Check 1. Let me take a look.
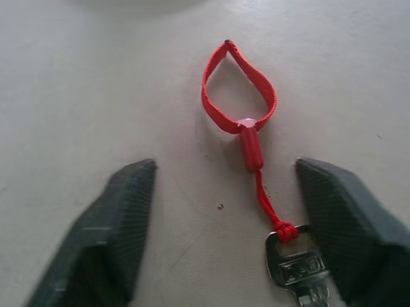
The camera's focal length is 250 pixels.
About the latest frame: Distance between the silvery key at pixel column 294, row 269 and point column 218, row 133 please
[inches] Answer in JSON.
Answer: {"result_in": 2.3}
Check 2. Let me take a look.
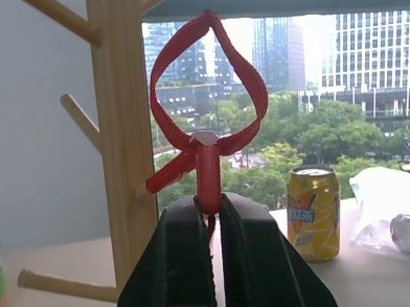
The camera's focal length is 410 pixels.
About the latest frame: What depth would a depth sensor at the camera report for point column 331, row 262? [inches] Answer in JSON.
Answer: {"result_in": 21.0}
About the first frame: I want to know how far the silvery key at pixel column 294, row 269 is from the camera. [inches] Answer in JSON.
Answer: {"result_in": 3.4}
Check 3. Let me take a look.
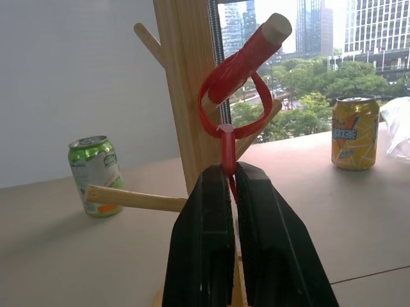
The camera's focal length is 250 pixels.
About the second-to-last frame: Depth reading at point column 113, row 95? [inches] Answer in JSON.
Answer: {"result_in": 8.4}
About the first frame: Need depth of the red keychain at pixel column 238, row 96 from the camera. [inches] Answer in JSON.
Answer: {"result_in": 4.5}
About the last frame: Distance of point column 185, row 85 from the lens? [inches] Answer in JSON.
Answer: {"result_in": 5.3}
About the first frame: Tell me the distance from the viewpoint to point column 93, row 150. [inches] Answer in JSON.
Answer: {"result_in": 4.2}
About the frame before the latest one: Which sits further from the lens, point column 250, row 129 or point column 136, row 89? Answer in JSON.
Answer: {"result": "point column 136, row 89"}
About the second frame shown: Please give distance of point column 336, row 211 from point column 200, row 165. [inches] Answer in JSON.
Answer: {"result_in": 18.0}
